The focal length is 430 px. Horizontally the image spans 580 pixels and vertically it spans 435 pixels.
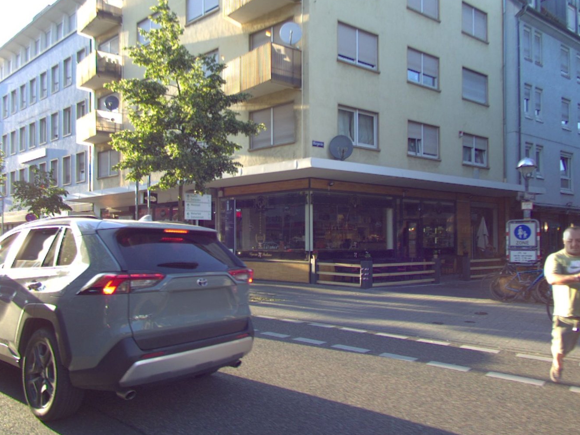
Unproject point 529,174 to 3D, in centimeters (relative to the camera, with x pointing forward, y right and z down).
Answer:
(2362, 1234, -213)

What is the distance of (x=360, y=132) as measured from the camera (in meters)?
17.3

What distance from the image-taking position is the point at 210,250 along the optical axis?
3.94m

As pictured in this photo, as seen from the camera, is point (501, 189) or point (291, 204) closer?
point (291, 204)

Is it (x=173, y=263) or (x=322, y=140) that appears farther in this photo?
(x=322, y=140)

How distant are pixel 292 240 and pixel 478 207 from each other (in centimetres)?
1109

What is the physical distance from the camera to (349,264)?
1414 centimetres

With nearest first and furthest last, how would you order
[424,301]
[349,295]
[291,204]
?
[424,301] < [349,295] < [291,204]

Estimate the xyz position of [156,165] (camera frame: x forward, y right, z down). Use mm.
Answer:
(11940, -3746, -1415)

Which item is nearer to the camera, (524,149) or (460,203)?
(460,203)

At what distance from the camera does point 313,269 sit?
1483 cm

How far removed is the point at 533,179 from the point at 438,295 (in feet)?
47.7

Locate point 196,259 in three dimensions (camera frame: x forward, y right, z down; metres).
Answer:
(3.51, -0.77, 0.34)

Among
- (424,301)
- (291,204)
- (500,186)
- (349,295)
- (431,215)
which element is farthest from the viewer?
(431,215)

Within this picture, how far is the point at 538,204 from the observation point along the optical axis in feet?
72.3

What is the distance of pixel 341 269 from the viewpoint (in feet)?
49.4

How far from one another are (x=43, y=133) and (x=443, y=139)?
84.8ft

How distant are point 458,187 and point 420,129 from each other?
113 inches

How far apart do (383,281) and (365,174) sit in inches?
167

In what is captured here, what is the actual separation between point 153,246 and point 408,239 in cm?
1698

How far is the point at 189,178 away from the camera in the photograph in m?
13.8

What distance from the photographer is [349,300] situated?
12.0m

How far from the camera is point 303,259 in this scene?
15.3 m
